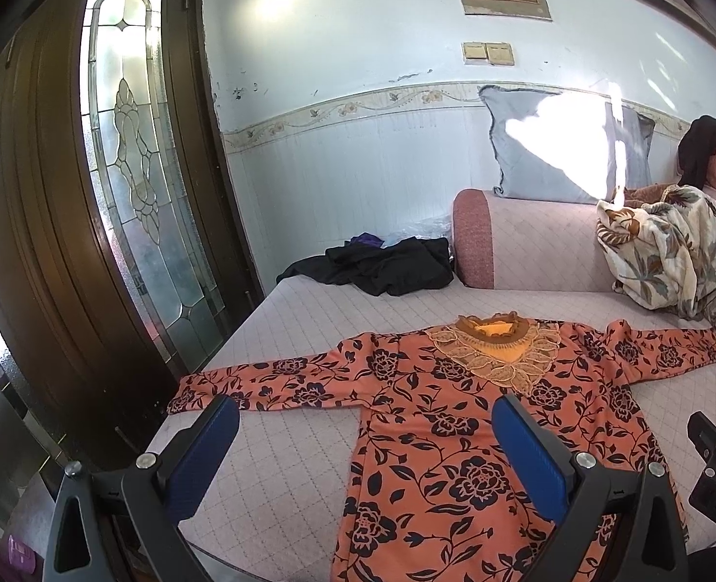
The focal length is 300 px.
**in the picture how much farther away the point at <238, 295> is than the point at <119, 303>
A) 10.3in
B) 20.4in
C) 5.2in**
B

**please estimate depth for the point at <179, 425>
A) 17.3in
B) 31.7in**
A

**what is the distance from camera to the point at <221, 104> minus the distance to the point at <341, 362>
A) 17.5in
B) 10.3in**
A

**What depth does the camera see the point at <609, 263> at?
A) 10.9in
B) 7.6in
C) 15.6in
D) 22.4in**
D

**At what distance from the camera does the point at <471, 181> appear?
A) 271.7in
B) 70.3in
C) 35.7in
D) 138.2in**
C

